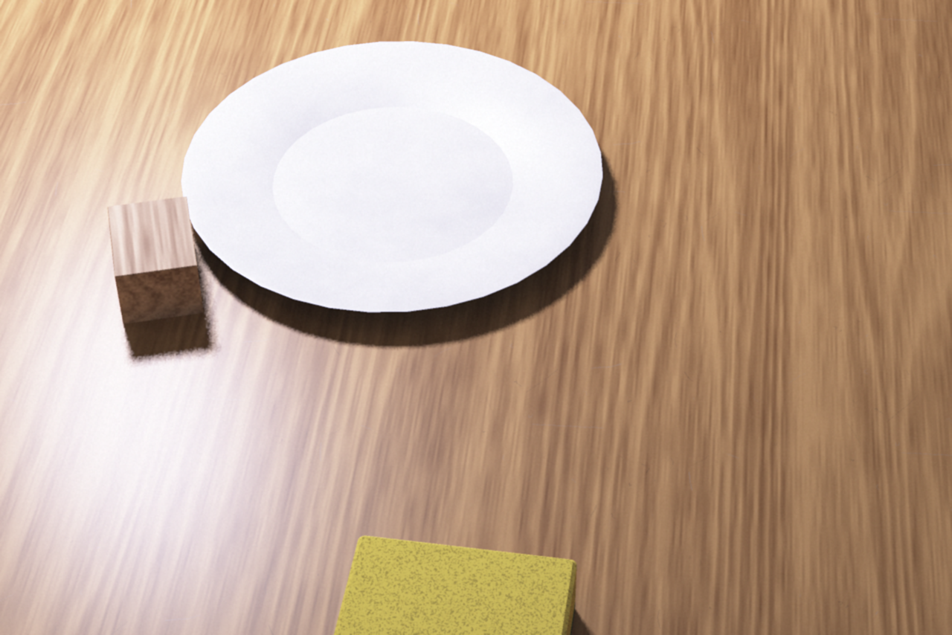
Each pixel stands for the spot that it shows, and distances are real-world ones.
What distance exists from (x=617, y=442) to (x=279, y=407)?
0.183 meters

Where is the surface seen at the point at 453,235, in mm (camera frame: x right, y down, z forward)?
(-13, -48, 1193)

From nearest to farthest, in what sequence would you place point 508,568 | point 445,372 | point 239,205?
point 508,568
point 445,372
point 239,205

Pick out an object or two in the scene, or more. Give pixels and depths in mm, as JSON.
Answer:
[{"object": "plate", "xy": [392, 176], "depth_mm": 1232}]

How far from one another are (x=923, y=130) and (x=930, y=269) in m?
0.128

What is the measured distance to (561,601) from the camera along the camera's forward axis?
958 mm

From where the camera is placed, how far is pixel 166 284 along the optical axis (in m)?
1.133

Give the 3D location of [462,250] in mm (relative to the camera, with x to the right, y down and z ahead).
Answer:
(-8, -39, 1182)

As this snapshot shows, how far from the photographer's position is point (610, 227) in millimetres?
1203

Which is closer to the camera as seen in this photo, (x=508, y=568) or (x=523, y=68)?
(x=508, y=568)

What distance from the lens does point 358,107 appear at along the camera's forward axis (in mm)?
1279

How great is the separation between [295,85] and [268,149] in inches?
2.33

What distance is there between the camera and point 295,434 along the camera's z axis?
1.086m

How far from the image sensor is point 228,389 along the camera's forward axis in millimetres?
1110

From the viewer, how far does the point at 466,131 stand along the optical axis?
4.143ft

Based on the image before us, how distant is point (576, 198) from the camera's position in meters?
1.201

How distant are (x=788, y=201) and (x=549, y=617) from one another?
373mm

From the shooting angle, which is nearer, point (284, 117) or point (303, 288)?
point (303, 288)
